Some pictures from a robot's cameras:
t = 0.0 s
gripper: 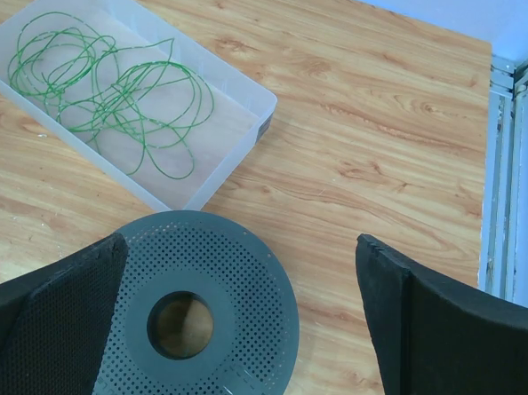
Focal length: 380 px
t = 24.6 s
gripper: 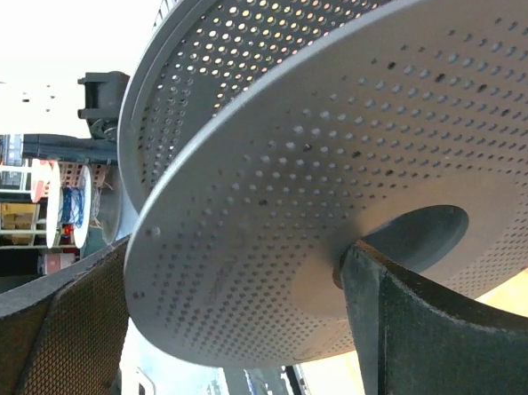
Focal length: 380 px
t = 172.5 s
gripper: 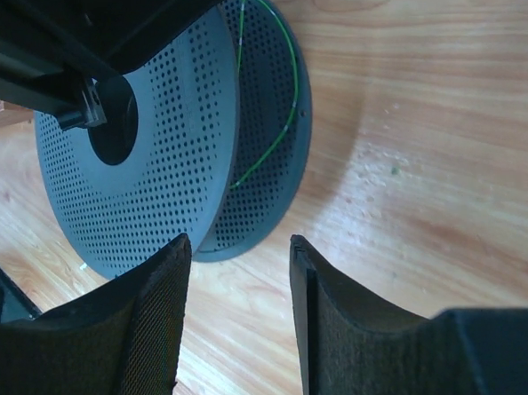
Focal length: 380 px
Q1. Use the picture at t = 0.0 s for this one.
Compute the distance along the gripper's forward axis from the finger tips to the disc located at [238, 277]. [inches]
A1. 3.1 in

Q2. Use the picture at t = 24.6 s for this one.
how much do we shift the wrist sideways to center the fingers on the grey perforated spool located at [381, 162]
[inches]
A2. right 1.5 in

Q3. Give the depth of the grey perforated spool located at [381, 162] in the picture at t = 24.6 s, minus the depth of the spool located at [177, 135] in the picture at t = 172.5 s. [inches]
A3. -3.5 in

